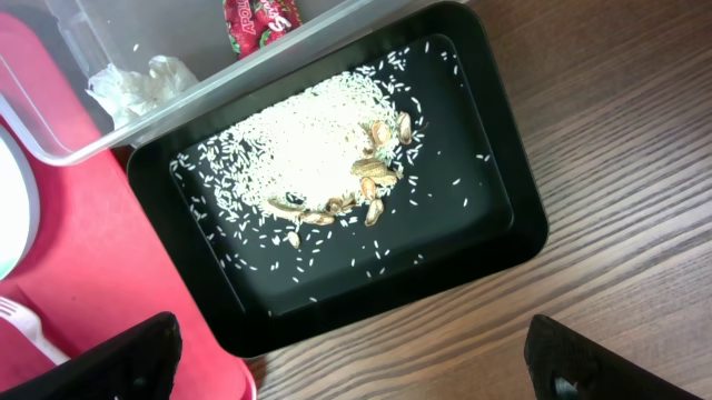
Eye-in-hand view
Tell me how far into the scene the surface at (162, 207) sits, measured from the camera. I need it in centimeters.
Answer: 28.6cm
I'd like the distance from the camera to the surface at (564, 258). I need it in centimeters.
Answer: 29.5cm
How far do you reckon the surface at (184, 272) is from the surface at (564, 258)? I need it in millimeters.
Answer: 309mm
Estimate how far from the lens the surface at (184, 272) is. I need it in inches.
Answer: 11.3in
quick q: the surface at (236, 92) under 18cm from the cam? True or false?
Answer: False
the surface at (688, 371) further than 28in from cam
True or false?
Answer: False
